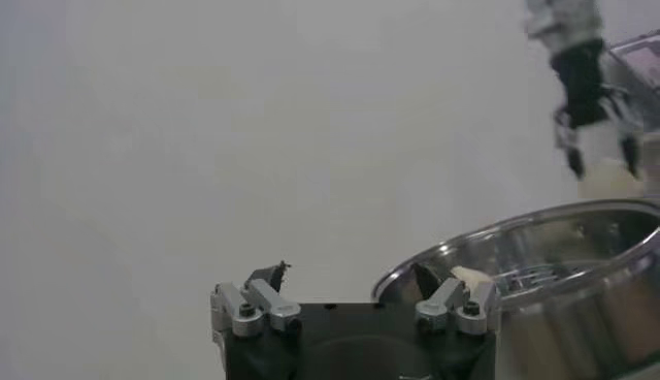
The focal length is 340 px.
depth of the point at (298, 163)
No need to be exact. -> I'd say 27 in.
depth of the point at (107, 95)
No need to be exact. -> I'd say 25 in.
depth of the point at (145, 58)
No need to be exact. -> I'd say 26 in.
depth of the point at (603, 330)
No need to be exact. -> I'd say 9 in.
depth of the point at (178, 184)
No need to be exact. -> I'd say 25 in.
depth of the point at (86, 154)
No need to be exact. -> I'd say 24 in.
